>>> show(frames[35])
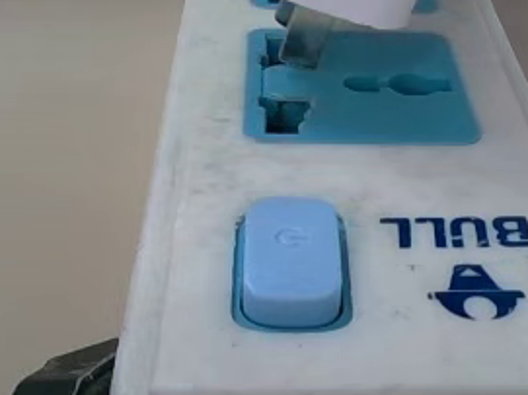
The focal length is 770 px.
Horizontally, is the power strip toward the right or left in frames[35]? right
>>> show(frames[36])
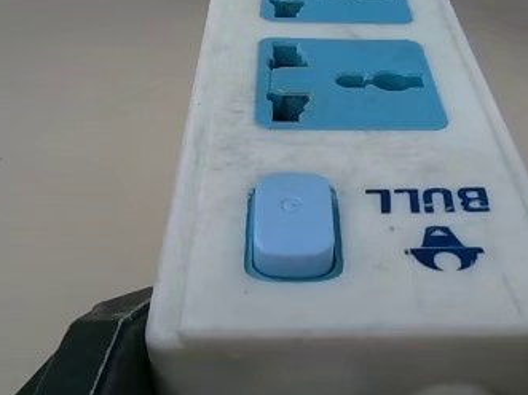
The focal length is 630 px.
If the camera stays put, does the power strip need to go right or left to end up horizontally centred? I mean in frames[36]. left
